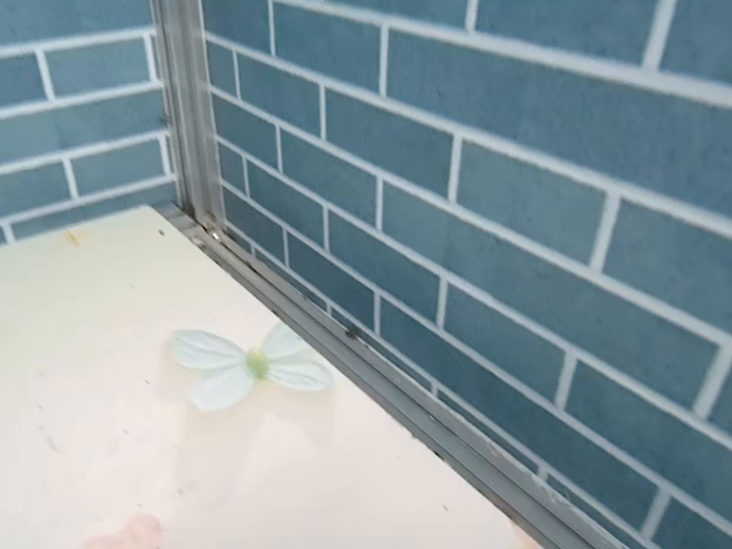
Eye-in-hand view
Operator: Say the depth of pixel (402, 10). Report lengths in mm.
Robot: Approximately 354 millimeters
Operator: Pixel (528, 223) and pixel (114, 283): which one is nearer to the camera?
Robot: Pixel (528, 223)
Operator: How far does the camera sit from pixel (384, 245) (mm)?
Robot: Approximately 423 millimeters
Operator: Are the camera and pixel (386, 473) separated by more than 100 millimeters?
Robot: Yep
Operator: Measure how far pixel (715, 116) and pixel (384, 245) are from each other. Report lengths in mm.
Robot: Approximately 218 millimeters
